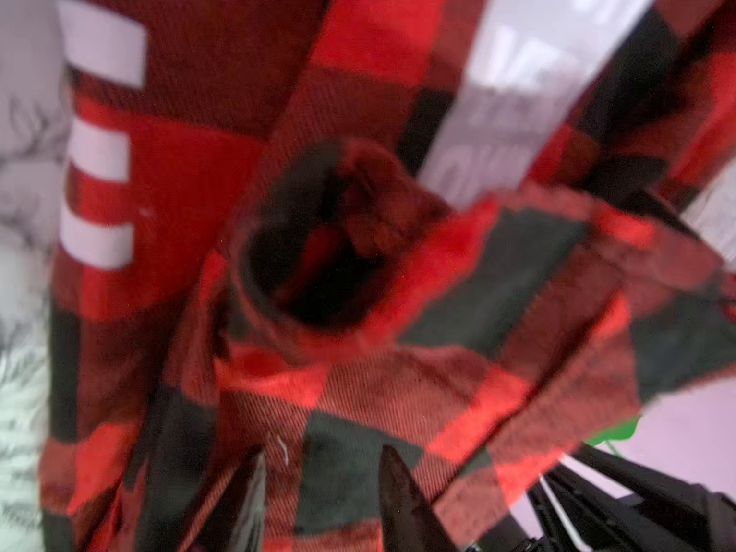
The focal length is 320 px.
1. Determine whether the gripper is lined up with the cloth at 213,85 to a tolerance of 4cm. (yes/no)
no
2. If we only count the gripper's forward direction, how far is the cloth at 213,85 from the fingertips?
0.9cm
